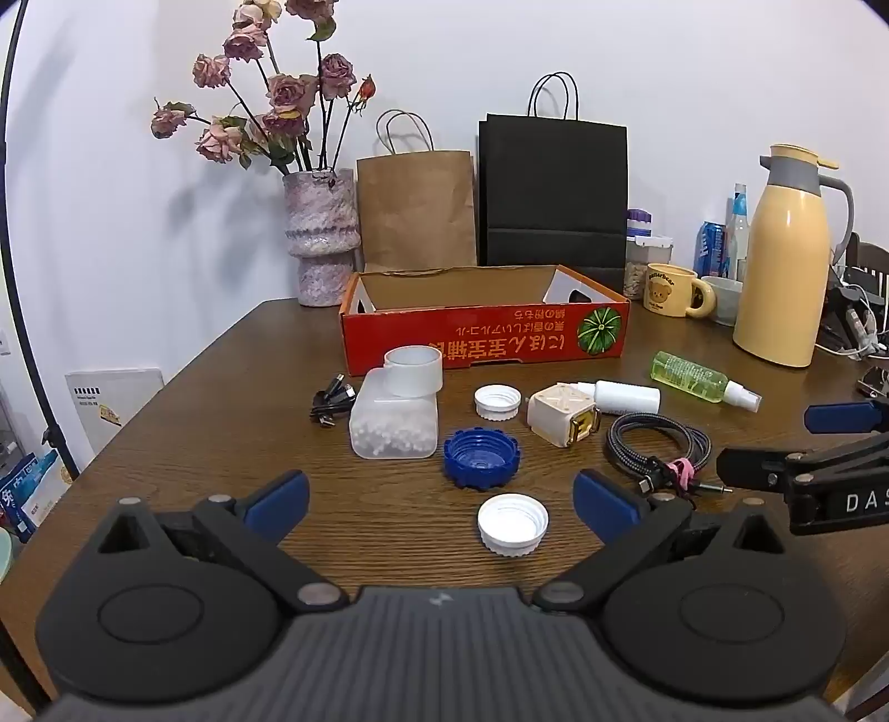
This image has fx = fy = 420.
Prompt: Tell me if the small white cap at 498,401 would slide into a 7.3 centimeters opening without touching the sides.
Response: Yes.

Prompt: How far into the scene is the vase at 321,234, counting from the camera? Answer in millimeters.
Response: 642

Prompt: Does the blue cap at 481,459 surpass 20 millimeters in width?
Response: Yes.

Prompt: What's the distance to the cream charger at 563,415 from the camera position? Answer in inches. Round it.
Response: 12

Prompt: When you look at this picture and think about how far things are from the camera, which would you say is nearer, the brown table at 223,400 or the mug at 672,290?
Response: brown table

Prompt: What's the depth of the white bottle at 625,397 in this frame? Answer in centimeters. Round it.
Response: 34

